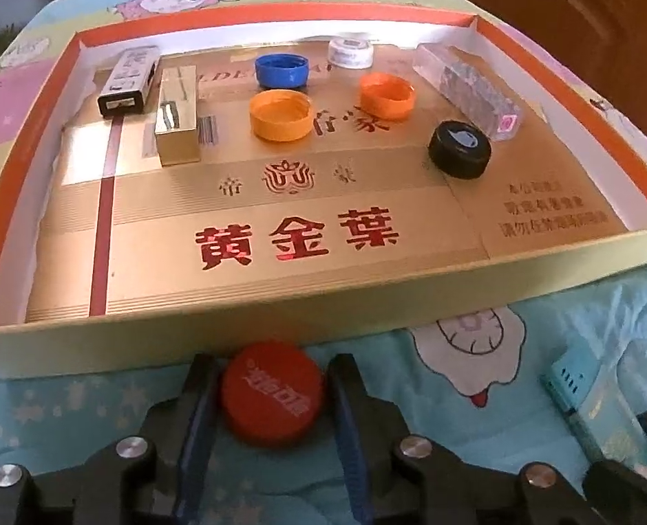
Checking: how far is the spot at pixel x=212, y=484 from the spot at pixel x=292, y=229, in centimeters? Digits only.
9.6
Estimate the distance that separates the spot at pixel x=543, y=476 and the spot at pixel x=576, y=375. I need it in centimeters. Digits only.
7.3
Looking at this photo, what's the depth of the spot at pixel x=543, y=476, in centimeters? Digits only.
6.9
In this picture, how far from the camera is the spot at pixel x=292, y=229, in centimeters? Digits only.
16.0
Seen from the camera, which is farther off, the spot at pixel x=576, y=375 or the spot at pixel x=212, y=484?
spot at pixel x=576, y=375
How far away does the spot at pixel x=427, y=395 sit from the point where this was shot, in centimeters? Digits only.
12.6
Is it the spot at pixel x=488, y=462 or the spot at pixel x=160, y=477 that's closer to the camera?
spot at pixel x=160, y=477
